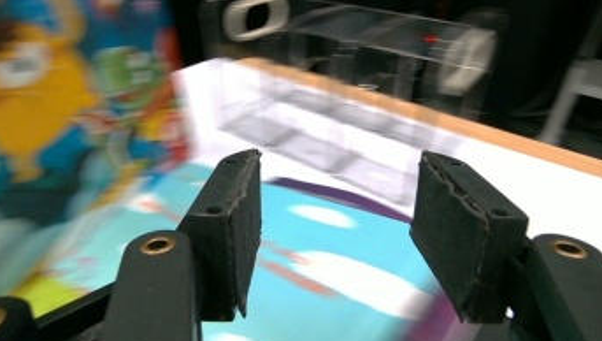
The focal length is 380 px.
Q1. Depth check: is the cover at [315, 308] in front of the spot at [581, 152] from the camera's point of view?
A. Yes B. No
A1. A

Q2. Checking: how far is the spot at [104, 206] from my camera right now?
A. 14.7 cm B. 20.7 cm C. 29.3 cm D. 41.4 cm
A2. C

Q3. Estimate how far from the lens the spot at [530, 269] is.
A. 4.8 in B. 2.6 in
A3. B

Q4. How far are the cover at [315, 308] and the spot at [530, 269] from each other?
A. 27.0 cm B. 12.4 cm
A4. B

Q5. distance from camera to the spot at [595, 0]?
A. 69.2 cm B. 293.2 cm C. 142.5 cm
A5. C

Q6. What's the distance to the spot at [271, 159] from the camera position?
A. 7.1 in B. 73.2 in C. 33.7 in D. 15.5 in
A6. D

